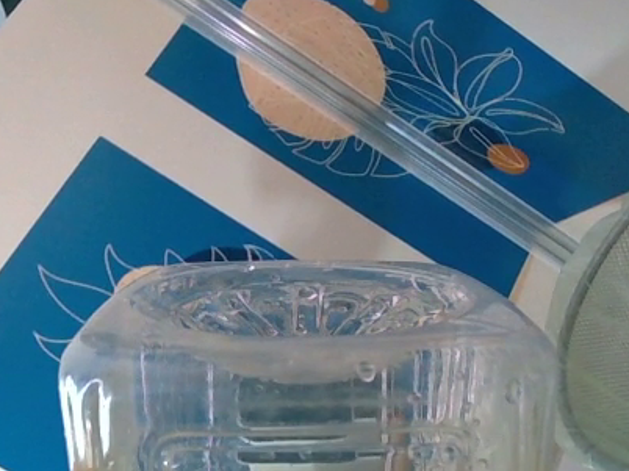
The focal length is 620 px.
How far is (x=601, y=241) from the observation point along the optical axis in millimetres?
456

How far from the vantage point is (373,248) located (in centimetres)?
88.3

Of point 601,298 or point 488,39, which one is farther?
point 488,39

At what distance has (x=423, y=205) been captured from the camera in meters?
0.920

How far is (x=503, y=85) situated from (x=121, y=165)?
0.492 m

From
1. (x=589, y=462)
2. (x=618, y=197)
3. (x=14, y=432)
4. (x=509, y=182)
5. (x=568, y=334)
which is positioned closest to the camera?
(x=589, y=462)

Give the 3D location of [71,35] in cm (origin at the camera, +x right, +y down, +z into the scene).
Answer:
(-32.8, -26.9, 84.1)

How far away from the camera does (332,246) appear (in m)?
0.867

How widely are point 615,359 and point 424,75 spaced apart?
0.481 metres

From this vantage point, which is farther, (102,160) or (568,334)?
(102,160)

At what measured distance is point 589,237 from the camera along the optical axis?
1.516ft

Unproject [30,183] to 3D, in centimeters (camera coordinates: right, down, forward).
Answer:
(-36.2, -6.5, 78.2)

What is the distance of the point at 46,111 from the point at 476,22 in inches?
21.45

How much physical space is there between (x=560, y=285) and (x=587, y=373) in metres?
0.070

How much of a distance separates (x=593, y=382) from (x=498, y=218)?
54.9 centimetres

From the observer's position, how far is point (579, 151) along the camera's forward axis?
775 millimetres

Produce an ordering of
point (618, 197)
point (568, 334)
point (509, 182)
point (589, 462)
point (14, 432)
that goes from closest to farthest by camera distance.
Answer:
1. point (589, 462)
2. point (568, 334)
3. point (14, 432)
4. point (618, 197)
5. point (509, 182)

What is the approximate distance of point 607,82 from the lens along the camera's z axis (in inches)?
26.39

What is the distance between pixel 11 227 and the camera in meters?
0.763

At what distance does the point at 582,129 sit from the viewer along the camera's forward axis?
0.743 meters

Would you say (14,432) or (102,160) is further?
(102,160)

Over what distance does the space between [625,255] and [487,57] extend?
355 millimetres

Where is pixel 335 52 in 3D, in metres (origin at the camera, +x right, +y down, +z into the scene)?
(0.028, -0.245, 0.852)
